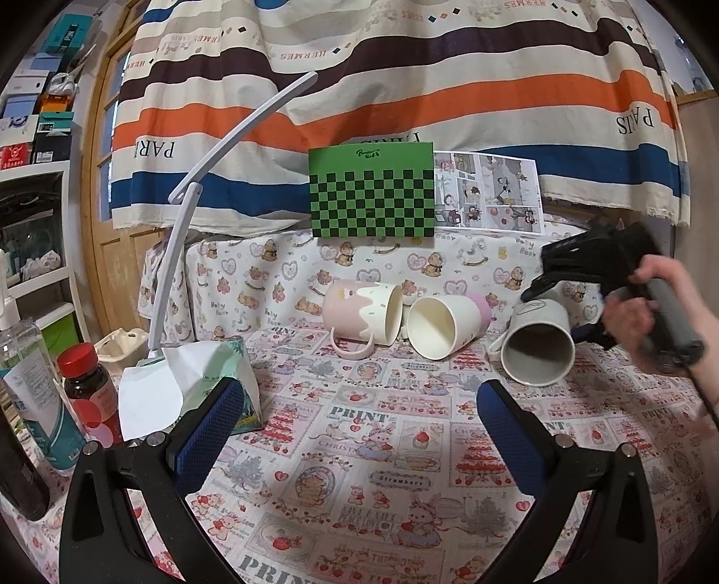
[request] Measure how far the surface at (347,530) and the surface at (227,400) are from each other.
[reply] approx. 120mm
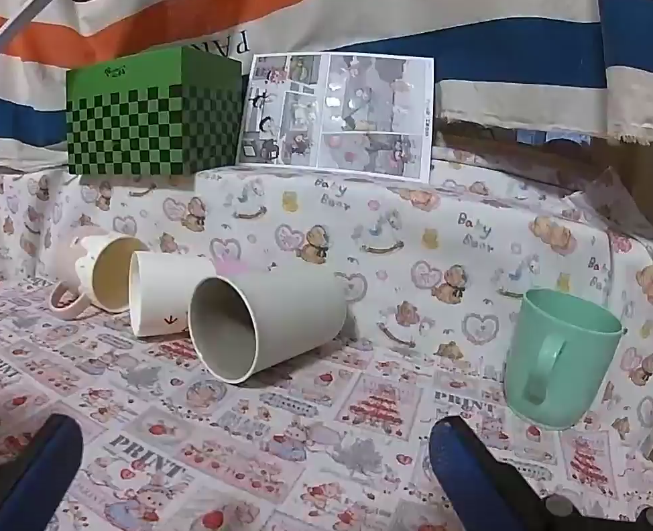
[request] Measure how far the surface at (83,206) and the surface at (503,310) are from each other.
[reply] approx. 486mm
